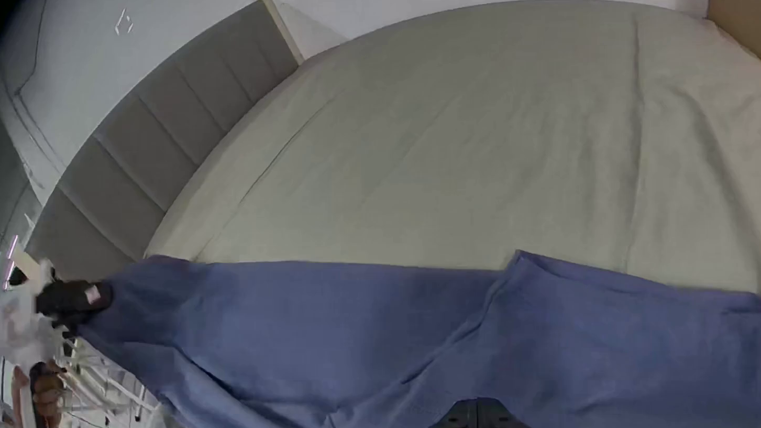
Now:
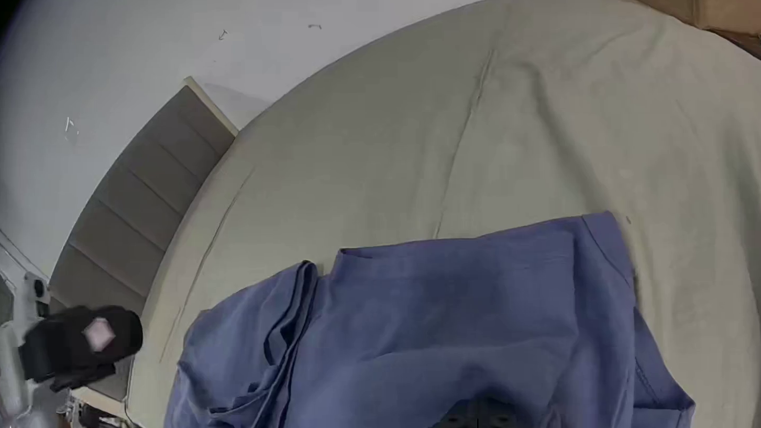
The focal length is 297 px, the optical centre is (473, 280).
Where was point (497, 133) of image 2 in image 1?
[672, 167]
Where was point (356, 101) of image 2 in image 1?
[476, 65]
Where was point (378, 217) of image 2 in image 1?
[541, 218]
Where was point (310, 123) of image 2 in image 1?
[411, 72]
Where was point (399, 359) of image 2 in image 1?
[582, 407]
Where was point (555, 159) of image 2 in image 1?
[731, 222]
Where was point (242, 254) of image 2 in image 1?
[315, 202]
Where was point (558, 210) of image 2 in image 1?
[737, 280]
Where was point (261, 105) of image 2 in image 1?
[336, 41]
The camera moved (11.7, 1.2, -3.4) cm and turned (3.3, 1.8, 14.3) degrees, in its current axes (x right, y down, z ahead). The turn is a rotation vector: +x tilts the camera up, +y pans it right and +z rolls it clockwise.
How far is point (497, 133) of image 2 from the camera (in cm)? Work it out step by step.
Match in image 1: (672, 167)
Lens distortion: too large to triangulate
Estimated depth ≈ 25.7 cm
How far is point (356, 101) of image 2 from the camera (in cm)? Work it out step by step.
Match in image 1: (476, 65)
Lens distortion: too large to triangulate
Estimated depth ≈ 43.4 cm
